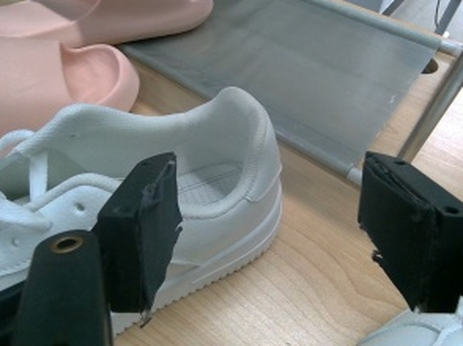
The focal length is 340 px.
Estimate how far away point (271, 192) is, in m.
0.194
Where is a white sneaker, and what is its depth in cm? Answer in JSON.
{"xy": [235, 213], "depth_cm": 17.5}
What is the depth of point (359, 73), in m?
0.369
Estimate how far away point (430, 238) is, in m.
0.072
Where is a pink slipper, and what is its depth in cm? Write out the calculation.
Location: (117, 5)
Edge pixels: (0, 7), (211, 7)
Span in pixels = 211 - 0 = 211 px
Physical span: about 22.6 cm
Distance = focal length * physical span / span in pixels = 340 * 22.6 / 211 = 36.4 cm
